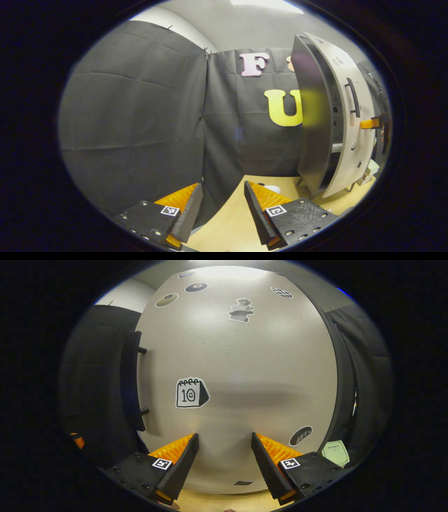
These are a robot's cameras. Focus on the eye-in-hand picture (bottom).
depth to the door at (238,375) ... 14 centimeters
depth reading for the spot at pixel (219,461) ... 15 centimeters
camera range to the spot at pixel (152,356) ... 14 centimeters
estimated depth of the spot at pixel (286,330) ... 13 centimeters
the door at (238,375) ↔ the spot at pixel (152,356) distance ... 13 centimeters
depth at the spot at pixel (221,326) ... 13 centimeters
the spot at pixel (269,327) z distance from camera ... 13 centimeters
